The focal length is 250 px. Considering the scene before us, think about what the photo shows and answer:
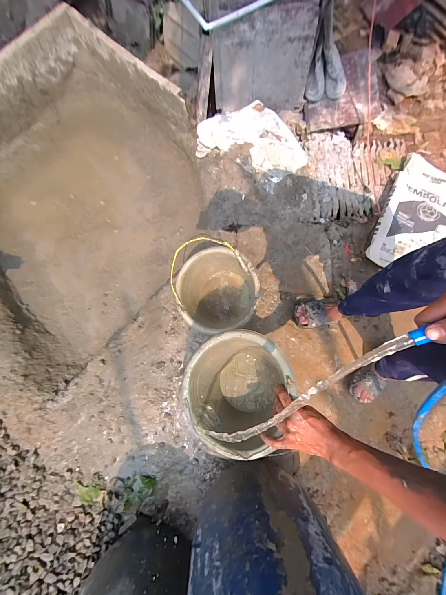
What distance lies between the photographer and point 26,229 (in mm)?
1371

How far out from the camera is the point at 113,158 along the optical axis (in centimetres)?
141.4

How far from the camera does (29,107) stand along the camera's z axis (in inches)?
52.67

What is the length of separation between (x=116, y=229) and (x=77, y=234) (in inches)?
7.99

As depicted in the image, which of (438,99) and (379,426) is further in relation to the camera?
(438,99)

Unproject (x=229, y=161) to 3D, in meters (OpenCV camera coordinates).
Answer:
(0.030, -0.610, 1.099)

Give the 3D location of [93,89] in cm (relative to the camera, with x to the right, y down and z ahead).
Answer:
(-74.5, -120.2, 141.6)

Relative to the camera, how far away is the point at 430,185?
119.5 cm

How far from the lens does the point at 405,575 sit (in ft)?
3.331

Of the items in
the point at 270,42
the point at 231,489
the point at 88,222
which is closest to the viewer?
the point at 231,489

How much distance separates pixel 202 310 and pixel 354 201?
0.888 metres

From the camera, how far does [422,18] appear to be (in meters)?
1.608

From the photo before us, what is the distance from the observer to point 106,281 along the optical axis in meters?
1.263

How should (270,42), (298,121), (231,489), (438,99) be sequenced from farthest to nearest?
(438,99), (298,121), (270,42), (231,489)

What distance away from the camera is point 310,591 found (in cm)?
42.3

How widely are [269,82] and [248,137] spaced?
21.9cm

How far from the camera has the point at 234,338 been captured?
55.9 centimetres

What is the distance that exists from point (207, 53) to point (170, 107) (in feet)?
0.866

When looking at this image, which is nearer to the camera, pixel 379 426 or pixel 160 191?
pixel 379 426

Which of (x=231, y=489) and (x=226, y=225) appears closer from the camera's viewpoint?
(x=231, y=489)

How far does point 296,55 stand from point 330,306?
1039 mm

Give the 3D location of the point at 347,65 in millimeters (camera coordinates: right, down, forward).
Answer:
(594, -1106, 1169)

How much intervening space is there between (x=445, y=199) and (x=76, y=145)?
6.276 ft
